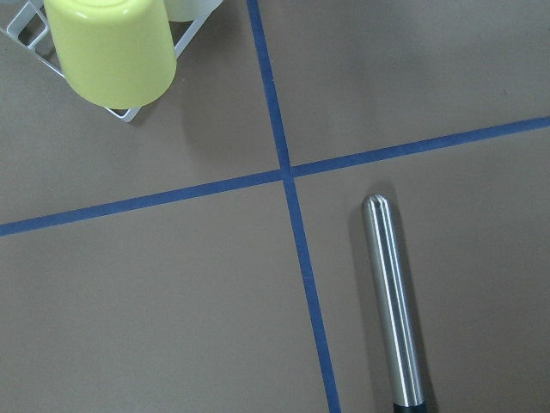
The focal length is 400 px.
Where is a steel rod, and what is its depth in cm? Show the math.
Location: (390, 302)
Edges: (378, 307), (408, 302)
Size in the image = √((408 − 378)² + (307 − 302)²) = 30 px
Real size ≈ 2.5 cm
Distance from the camera = focal length × real size ÷ size in the image = 400 × 2.5 ÷ 30 = 33.3 cm
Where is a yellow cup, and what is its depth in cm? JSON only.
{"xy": [111, 46], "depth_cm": 22.3}
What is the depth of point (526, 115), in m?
0.35
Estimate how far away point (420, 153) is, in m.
0.35
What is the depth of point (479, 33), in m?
0.36
